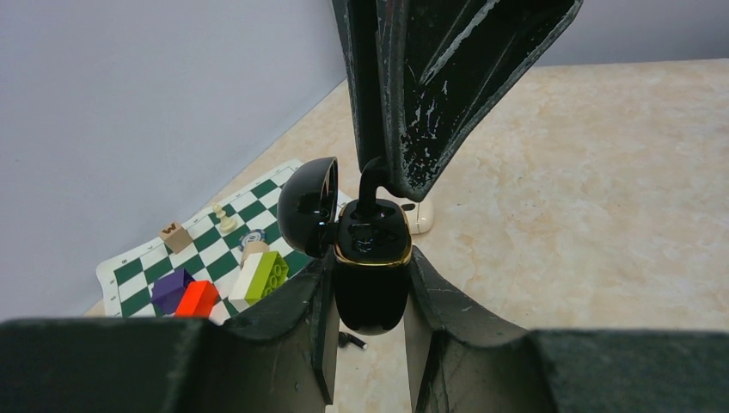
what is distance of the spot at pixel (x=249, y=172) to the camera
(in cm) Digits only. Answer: 65.0
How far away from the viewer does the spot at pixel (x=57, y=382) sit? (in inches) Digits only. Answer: 1.2
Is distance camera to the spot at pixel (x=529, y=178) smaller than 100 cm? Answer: yes
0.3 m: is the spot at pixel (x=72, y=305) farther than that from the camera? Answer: yes
